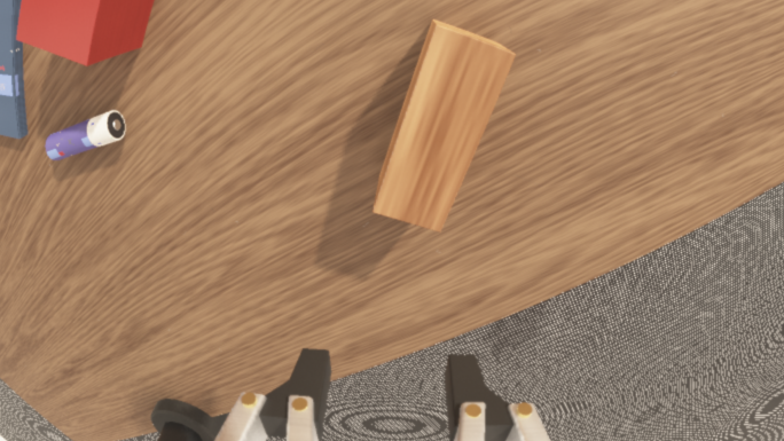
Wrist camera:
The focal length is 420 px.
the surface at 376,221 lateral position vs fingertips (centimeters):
1.2 to the left
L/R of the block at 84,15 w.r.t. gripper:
left
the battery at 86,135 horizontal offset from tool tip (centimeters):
20.8 to the left
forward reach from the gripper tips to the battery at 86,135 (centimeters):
13.7
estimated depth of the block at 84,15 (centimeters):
15.4
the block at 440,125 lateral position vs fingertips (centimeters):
2.1 to the right
